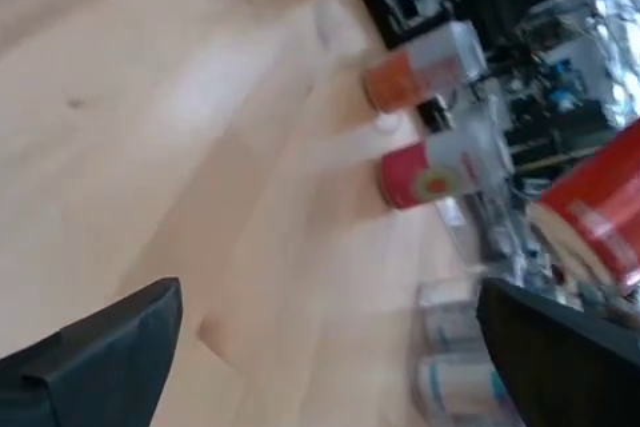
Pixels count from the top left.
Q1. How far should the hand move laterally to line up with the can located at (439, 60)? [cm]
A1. right 14

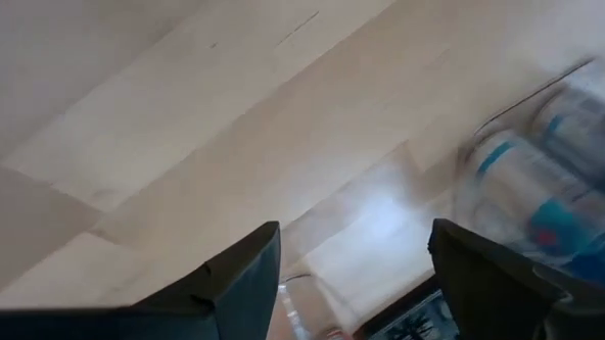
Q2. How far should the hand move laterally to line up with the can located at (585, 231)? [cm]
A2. right 15

